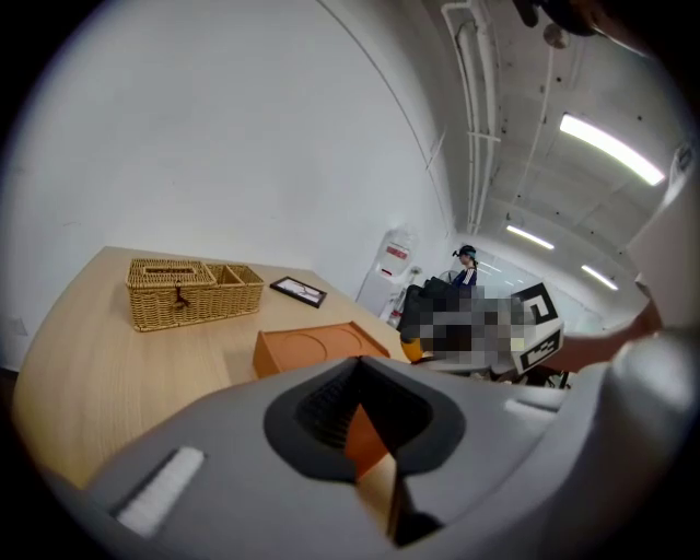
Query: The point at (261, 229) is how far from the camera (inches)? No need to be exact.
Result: About 27 inches.
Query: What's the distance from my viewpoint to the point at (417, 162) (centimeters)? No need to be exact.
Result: I'd say 134 centimeters.
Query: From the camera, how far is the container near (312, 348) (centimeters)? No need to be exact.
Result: It's roughly 28 centimeters from the lens.
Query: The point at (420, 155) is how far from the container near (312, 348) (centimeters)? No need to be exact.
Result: Looks like 184 centimeters.
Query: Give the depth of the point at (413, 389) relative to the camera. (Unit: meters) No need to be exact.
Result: That's 0.06 meters.
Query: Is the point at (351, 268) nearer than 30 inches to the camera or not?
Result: No.
